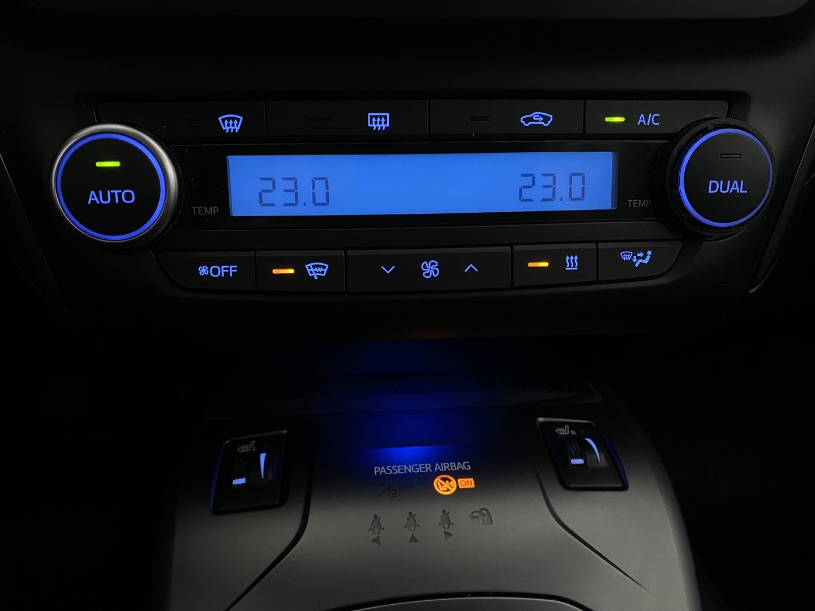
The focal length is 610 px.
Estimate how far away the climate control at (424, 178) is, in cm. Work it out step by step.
Edges: (160, 214), (773, 178)
Physical size ≈ 20.3 cm
Size in the image = sqrt((773 - 160)^2 + (214 - 178)^2) = 614 px
Depth = focal length * physical size / size in the image = 610 * 20.3 / 614 = 20.2 cm
